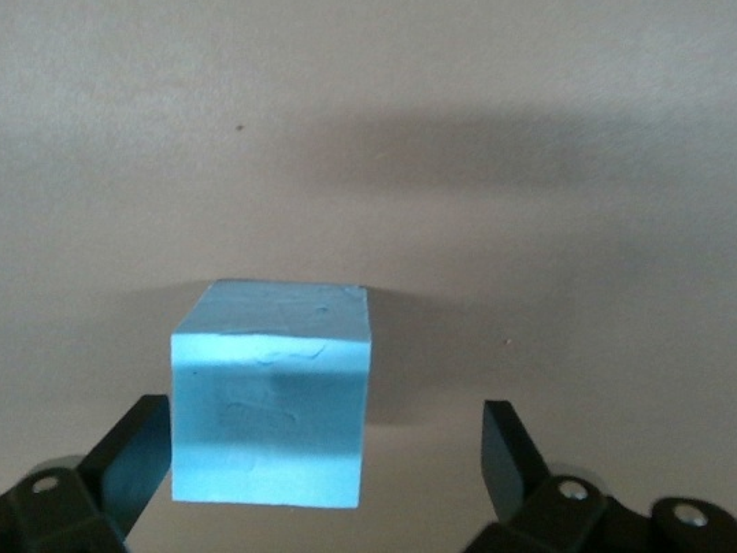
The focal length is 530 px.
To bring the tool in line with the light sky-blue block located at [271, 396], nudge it left.
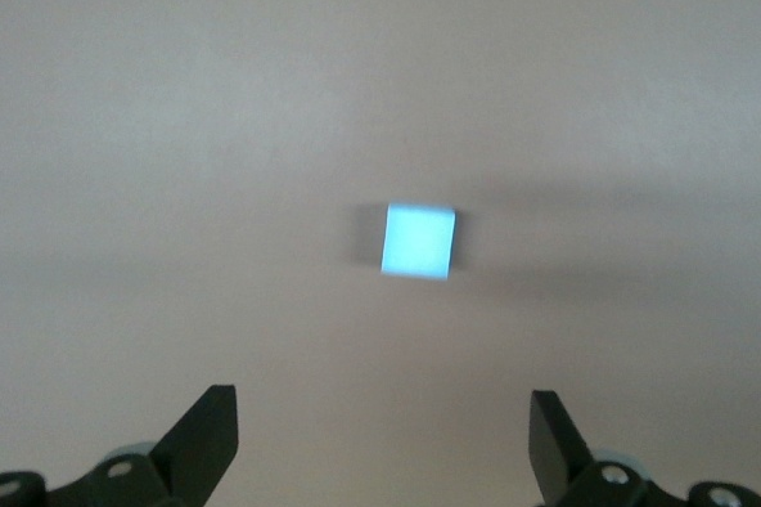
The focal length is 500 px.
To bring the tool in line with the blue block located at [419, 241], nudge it right.
